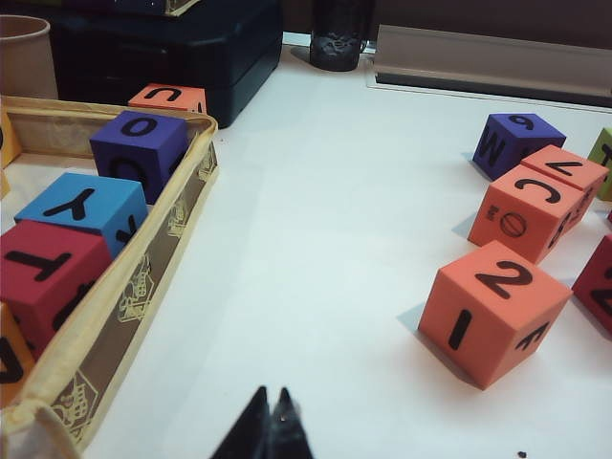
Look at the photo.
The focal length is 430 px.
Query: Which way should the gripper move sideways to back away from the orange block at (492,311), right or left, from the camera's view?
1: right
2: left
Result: 2
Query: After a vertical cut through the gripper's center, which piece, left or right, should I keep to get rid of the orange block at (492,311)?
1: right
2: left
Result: 2
